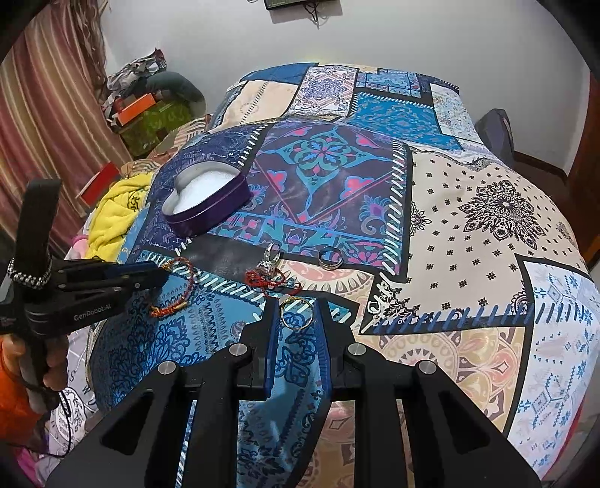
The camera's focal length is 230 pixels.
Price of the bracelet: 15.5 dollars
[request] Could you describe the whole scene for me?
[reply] A bed or similar surface is covered with a patchwork-patterned cloth in blues, creams and purples, with an open purple container and some rings and bracelets lying on it. Black gripper jaws reach in from the bottom, and a hand holds another black device at the left. Behind are a striped curtain, a pile of cloth and other items, and a pale wall.
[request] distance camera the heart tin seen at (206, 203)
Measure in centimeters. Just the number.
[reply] 21.9
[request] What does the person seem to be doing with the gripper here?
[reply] They seem to be handling small pieces of jewellery, perhaps to put them in the open container.
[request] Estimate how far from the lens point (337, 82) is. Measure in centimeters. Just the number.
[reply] 55.1
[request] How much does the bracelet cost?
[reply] 15.5 dollars
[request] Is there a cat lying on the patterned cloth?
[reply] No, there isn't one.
